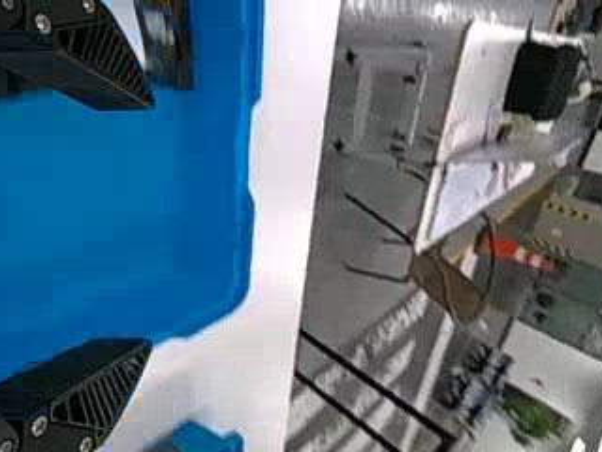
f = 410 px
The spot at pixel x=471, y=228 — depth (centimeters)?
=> 435.7 cm
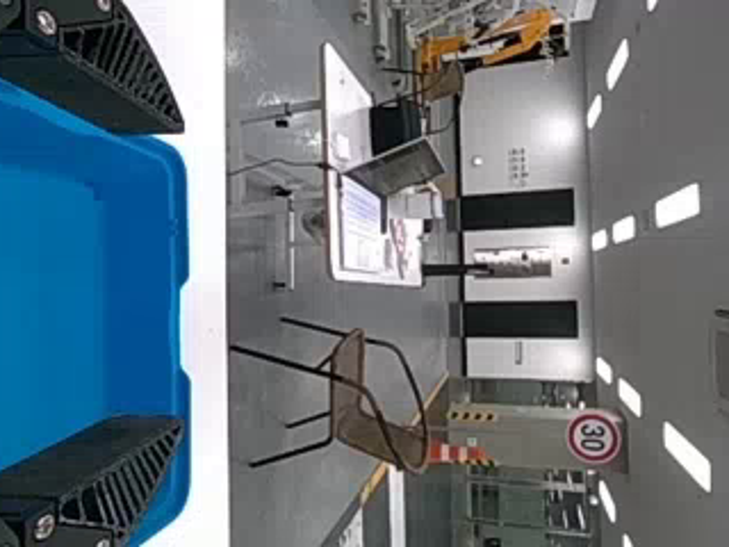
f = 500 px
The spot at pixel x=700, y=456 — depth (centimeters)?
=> 435.3 cm
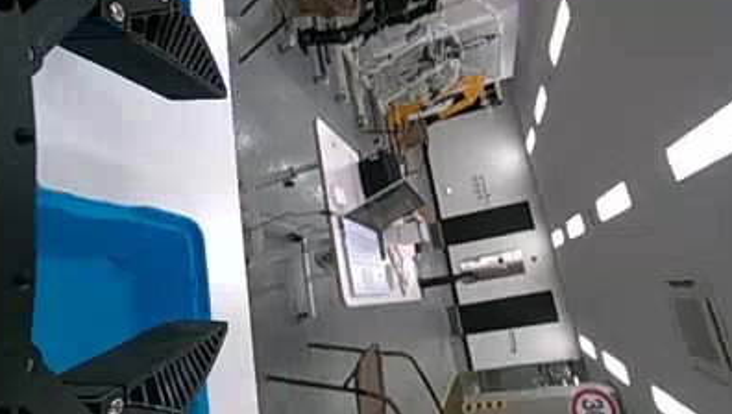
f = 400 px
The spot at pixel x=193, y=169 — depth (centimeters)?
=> 54.5 cm
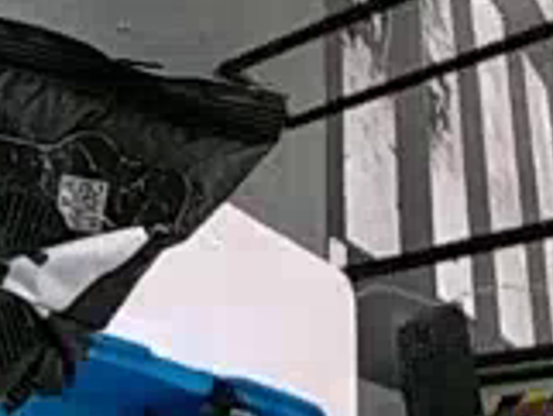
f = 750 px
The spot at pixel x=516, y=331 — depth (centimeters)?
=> 362.6 cm
